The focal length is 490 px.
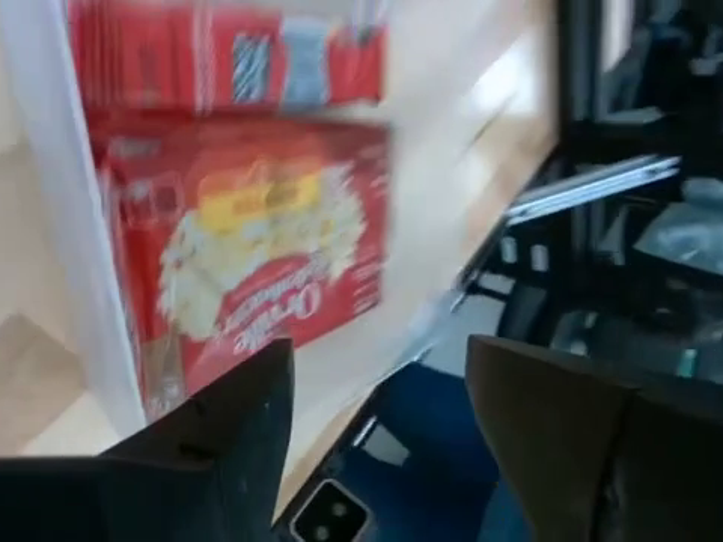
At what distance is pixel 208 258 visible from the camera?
0.632ft

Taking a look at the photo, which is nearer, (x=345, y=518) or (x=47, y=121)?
(x=47, y=121)

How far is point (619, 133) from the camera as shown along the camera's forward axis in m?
0.48

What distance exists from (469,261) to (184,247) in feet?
1.02

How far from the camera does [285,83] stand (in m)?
0.21

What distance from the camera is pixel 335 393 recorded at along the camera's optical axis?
1.105 feet

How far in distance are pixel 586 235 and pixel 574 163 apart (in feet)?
0.38

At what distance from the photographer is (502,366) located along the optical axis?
3.49 inches

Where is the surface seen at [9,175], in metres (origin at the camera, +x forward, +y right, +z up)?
(0.156, -0.118, 0.032)

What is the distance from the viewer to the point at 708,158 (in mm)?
441

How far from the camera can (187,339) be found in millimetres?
193

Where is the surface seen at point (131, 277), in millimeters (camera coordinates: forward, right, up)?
(171, -83, -2)

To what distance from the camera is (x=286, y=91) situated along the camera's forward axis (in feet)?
0.70

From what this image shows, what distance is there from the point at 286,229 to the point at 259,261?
2.0cm

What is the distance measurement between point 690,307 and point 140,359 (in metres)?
0.60

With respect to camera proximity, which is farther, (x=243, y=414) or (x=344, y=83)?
(x=344, y=83)

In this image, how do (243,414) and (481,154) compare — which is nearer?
(243,414)
